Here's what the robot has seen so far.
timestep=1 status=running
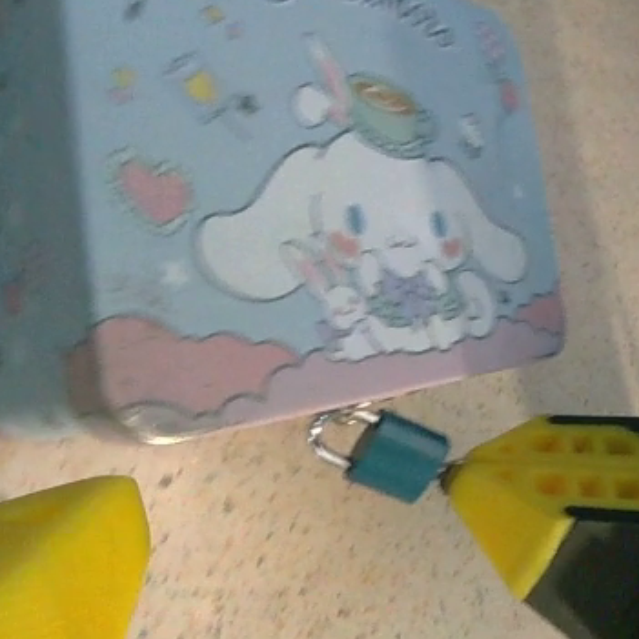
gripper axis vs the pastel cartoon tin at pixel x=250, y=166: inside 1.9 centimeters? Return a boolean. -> False
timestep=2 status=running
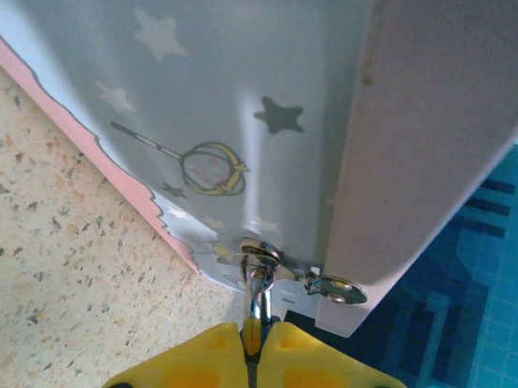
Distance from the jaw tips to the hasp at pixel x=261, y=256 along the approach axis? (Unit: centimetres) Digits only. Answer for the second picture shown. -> 1.9
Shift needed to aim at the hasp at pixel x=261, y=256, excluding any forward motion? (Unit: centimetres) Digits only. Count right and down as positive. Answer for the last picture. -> [0.2, -1.4]
